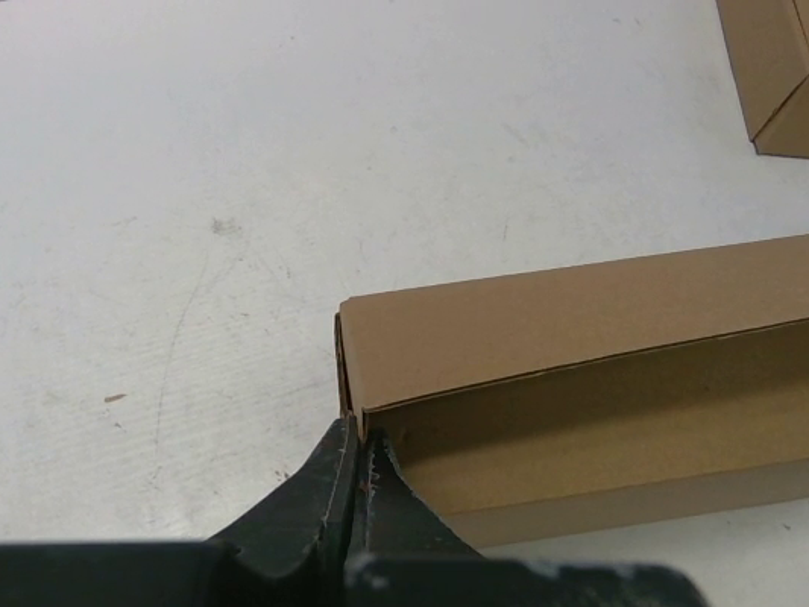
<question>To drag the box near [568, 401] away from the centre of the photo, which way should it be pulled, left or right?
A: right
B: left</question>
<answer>A</answer>
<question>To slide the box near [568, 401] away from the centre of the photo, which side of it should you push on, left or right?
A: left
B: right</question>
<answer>A</answer>
